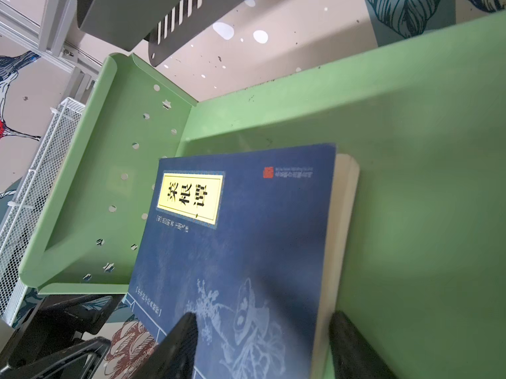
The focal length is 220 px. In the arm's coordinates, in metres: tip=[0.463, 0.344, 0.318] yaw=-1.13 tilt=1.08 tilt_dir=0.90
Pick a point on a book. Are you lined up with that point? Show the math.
Book: at (242, 247)
Going straight down, the gripper lands at: (270, 322)
Error right in the image ≈ -0.015 m
Error up in the image ≈ 0.032 m
Image right, in the arm's axes = (cos(yaw), sin(yaw)) = (cos(-1.13), sin(-1.13)) = (0.427, -0.904)
Image up, in the arm's axes = (-sin(yaw), cos(yaw)) = (0.904, 0.427)
Move = error right · image right + error up · image up = -0.015 · (0.427, -0.904) + 0.032 · (0.904, 0.427) = (0.023, 0.027) m
Goal = tip + move = (0.463, 0.344) + (0.023, 0.027) = (0.486, 0.371) m
Length of the move = √(0.023² + 0.027²) = 0.035 m
Lined up (within 0.02 m)? 0.035 ≥ 0.02, so no
